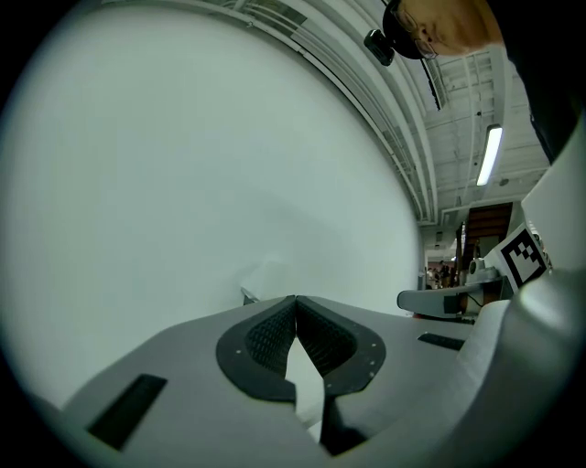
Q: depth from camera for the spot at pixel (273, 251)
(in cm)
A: 37.6 cm
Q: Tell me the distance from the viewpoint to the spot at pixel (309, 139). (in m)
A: 0.525 m
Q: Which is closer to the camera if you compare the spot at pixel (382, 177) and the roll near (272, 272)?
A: The roll near (272, 272)
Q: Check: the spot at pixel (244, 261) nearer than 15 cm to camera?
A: No
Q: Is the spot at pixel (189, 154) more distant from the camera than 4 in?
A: Yes
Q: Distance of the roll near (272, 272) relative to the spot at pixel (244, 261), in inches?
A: 3.2 in
